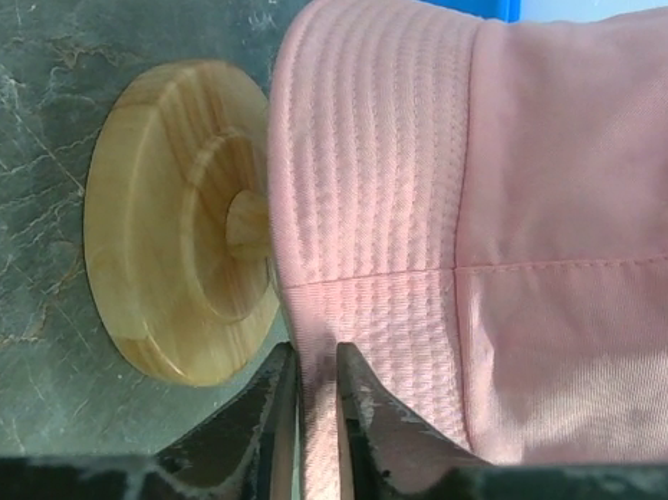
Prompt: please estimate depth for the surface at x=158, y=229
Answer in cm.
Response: Maybe 21.7 centimetres.

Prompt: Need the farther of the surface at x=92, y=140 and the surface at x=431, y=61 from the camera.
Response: I'd go with the surface at x=92, y=140.

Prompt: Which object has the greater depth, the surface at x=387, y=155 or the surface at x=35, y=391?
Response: The surface at x=35, y=391 is the more distant one.

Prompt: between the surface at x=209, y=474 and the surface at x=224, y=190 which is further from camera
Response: The surface at x=224, y=190 is deeper.

